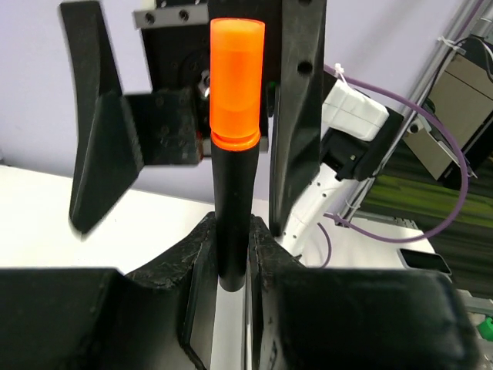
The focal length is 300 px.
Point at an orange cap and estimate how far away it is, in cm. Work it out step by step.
Location: (236, 38)
Endpoints: (236, 150), (237, 18)
Size in pixels = √((237 - 236)² + (150 - 18)²) = 132 px
Actual size ≈ 3.7 cm
Distance = focal length × actual size / size in pixels = 300 × 3.7 / 132 = 8.4 cm
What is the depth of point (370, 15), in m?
0.600
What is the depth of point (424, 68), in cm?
66.4
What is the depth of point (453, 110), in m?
3.078
